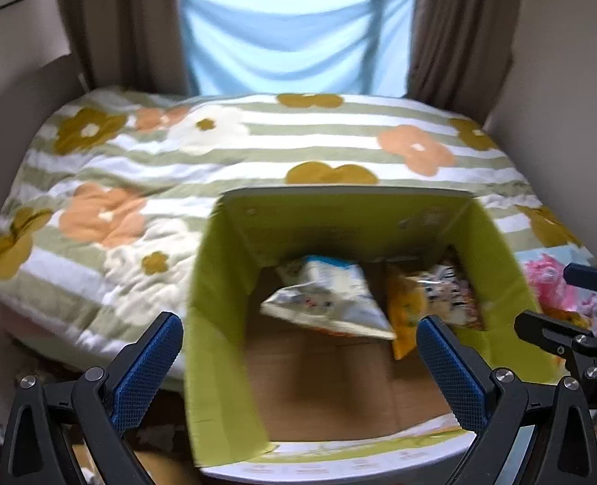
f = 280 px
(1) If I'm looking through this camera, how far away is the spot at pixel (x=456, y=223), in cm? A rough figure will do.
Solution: 31 centimetres or so.
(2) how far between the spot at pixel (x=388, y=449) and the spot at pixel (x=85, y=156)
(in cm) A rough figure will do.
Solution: Approximately 101 centimetres.
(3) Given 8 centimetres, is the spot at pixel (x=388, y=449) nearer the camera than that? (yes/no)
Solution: No
